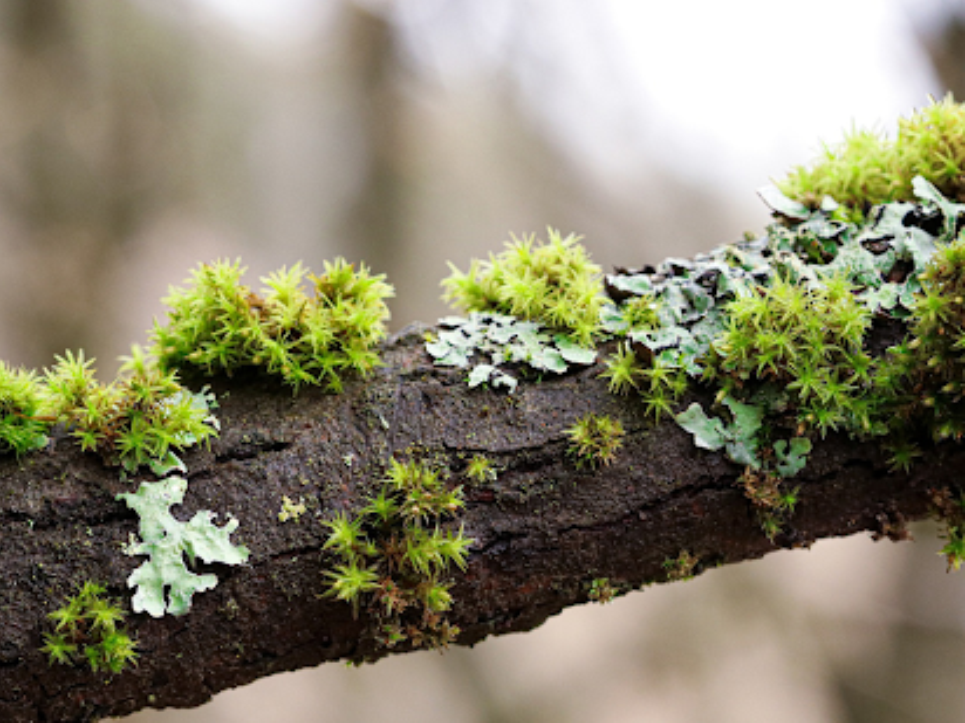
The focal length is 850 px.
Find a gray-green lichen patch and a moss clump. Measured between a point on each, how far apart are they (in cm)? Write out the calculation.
Gray-green lichen patch: pixel (504, 349), depth ≈ 8.5 cm
Moss clump: pixel (277, 324), depth ≈ 8.3 cm
Offset in the image plane ≈ 2.3 cm
Depth offset = 8.5 - 8.3 = 0.2 cm
Total distance = sqrt(offset in the image plane^2 + depth offset^2) = sqrt(2.3^2 + 0.2^2) = 2.3 cm
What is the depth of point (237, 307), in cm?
8.2
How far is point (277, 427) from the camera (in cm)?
8.1
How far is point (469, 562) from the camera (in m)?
0.077
